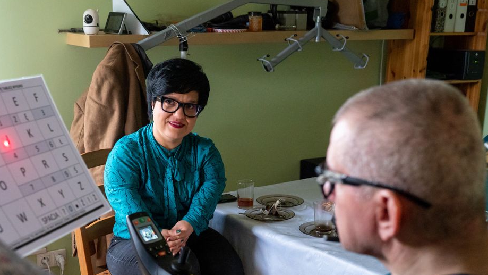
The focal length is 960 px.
Between the small plate at (269, 217) and the wall shelf at (234, 37), the greater distance from the camera belongs to the wall shelf.
End to end, the small plate at (269, 217) spans about 0.18 m.
The estimate for the length of the wall shelf at (234, 37) is 1.52 m.
